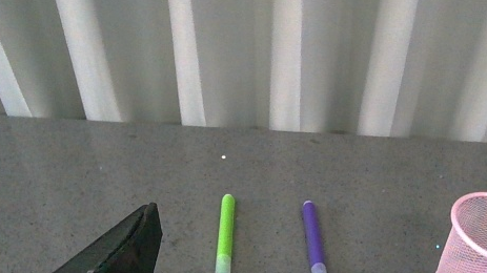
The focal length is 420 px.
- Where does the purple pen lie vertically with respect to the gripper's line of approach, according to the wrist camera?
- In the tool frame, the up-or-down offset from the tool line to the purple pen is 26.3 centimetres down.
- Compute the distance along the gripper's forward axis from the finger tips to the purple pen.
- The purple pen lies ahead of the gripper tips, along the gripper axis, by 24.3 centimetres.
